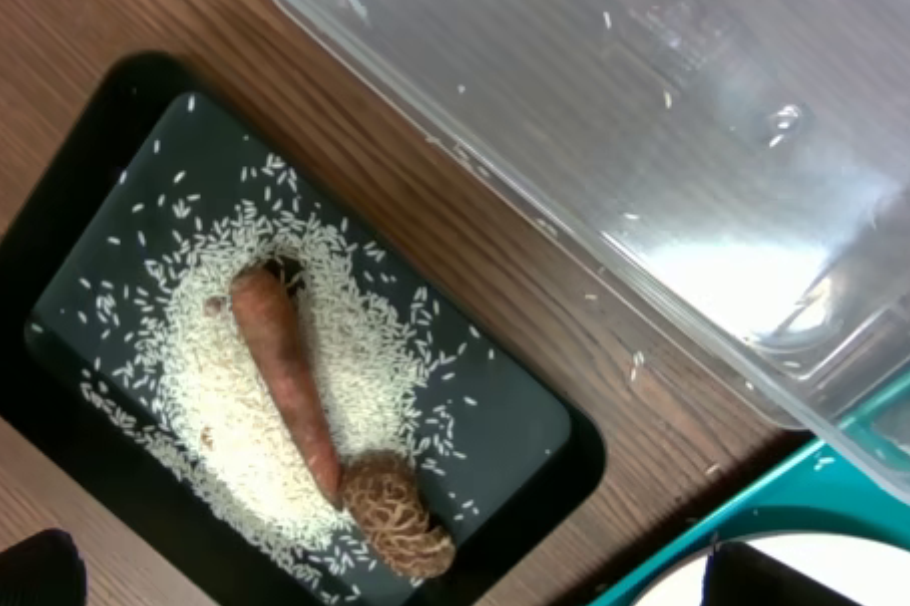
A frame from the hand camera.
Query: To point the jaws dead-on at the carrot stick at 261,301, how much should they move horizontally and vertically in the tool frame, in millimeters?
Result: Left 60 mm, down 44 mm
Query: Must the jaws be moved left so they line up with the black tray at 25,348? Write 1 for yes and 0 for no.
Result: 1
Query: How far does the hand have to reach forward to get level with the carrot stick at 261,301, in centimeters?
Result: 20.2 cm
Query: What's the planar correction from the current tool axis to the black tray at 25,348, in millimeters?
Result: Left 197 mm, down 85 mm
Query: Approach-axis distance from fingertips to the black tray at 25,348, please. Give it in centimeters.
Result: 23.7 cm
